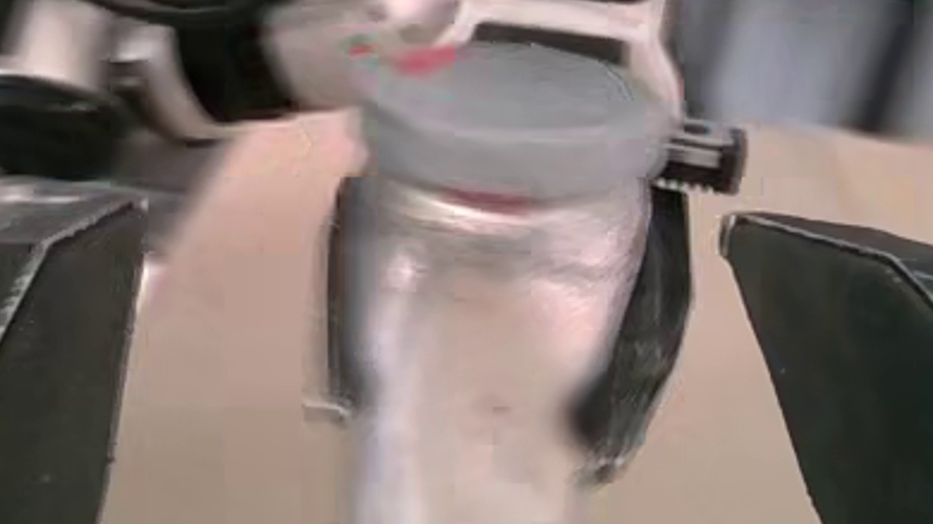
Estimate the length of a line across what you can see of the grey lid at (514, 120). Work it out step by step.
Real span: about 4.7 cm
Opposite edges: (361, 102), (666, 138)
Apparent span = sqrt((666 - 361)^2 + (138 - 102)^2) = 307 px
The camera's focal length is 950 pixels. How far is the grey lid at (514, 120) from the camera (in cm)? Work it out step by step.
Distance = focal length * real span / apparent span = 950 * 4.7 / 307 = 14.5 cm
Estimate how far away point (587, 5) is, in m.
0.20
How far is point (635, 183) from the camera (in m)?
0.14
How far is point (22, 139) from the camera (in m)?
0.33
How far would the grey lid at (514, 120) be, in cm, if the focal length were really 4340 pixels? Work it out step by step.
Distance = focal length * real span / apparent span = 4340 * 4.7 / 307 = 66.4 cm
